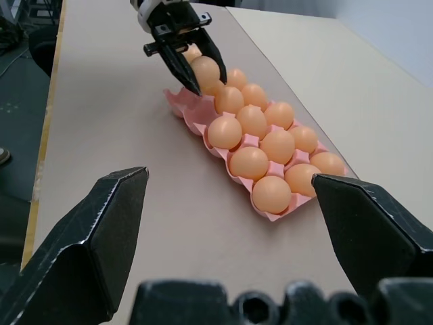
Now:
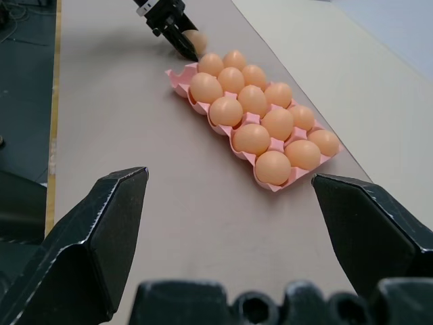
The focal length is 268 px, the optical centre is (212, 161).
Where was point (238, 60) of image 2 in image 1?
[238, 79]
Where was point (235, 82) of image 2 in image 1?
[234, 102]
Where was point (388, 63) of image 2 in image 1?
[395, 80]
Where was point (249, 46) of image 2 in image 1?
[251, 64]
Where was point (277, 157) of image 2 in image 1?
[275, 183]
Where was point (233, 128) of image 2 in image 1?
[230, 151]
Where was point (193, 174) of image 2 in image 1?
[186, 200]
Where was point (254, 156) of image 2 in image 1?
[251, 181]
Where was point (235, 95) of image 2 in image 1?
[233, 115]
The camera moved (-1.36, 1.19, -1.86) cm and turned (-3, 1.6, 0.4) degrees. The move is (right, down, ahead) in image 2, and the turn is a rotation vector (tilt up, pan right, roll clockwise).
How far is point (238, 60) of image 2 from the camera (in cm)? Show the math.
In image 1: (238, 79)
Lens distortion: small
Corrected for the turn = (238, 79) rotated by (3, -1.6, -0.4) degrees = (230, 63)
Disparity in x = 230 - 238 = -8 px, too small to triangulate
Depth by eye ≈ 39.2 cm
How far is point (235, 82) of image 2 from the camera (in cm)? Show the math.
In image 1: (234, 102)
Lens distortion: small
Corrected for the turn = (234, 102) rotated by (3, -1.6, -0.4) degrees = (226, 87)
Disparity in x = 226 - 235 = -9 px, too small to triangulate
Depth by eye ≈ 36.1 cm
